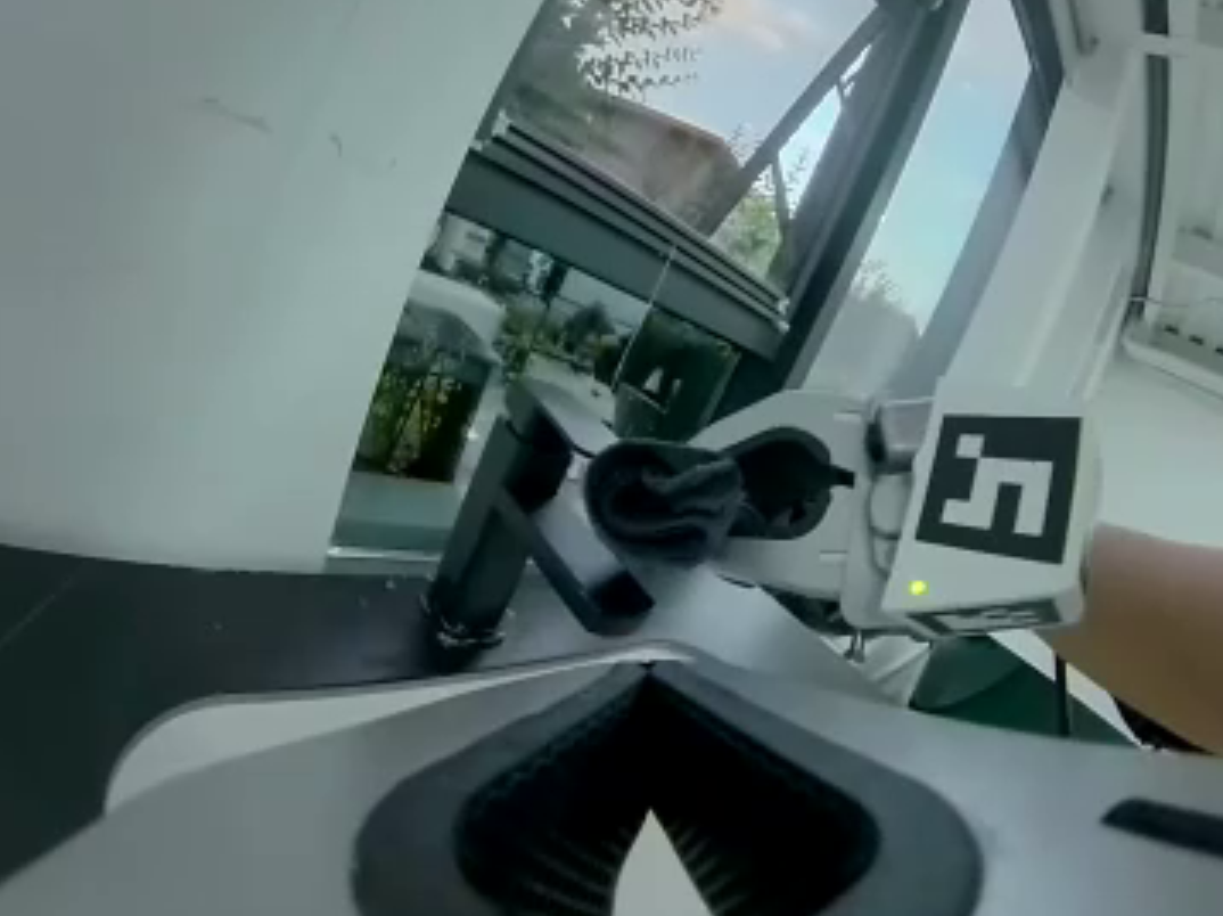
1. Is the cloth at (661, 500)'s width under 4 cm? Yes or no?
no
2. Distance from the cloth at (661, 500) to the black faucet at (517, 524)? Give it in cm.
The direct distance between the black faucet at (517, 524) and the cloth at (661, 500) works out to 11.7 cm.
